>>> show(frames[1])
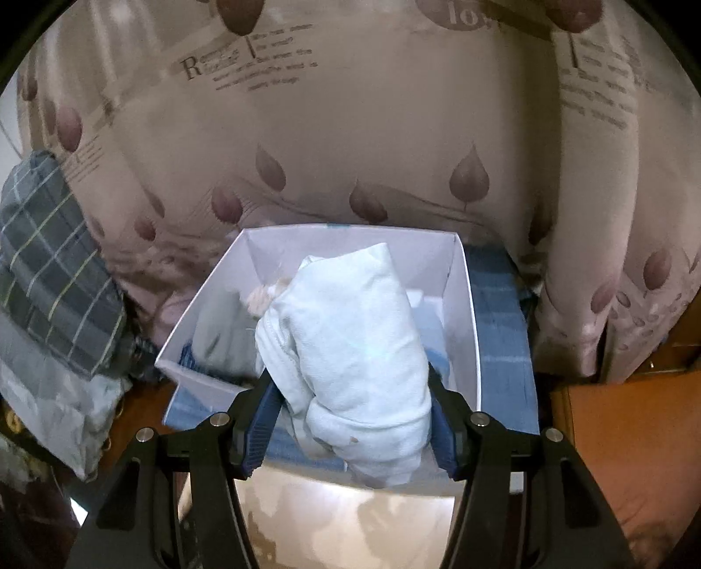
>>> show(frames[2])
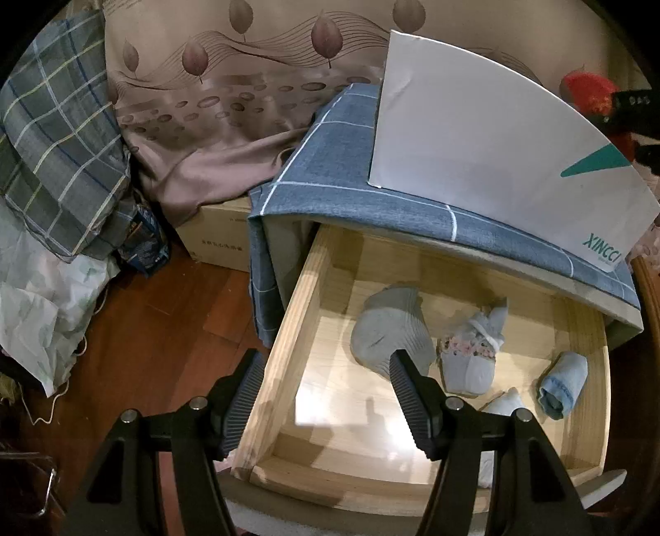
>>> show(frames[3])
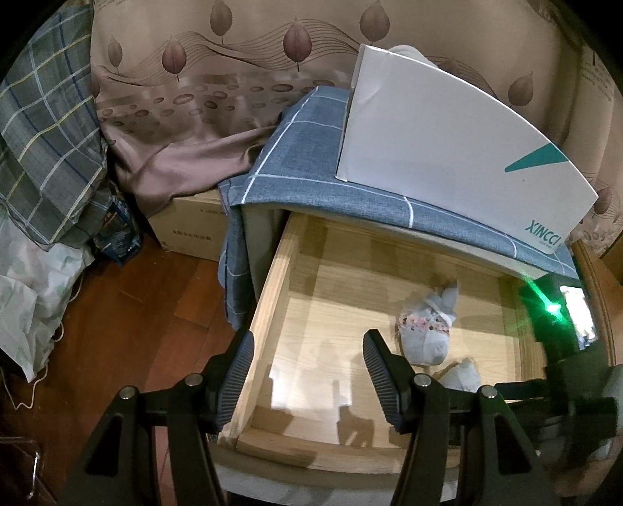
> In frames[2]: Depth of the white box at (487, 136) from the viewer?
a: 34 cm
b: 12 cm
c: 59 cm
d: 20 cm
b
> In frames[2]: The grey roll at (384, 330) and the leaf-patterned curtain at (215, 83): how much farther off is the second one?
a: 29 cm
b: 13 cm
b
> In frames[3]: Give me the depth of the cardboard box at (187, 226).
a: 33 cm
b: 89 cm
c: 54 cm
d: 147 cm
c
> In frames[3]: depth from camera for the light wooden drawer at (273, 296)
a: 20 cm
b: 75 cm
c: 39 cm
a
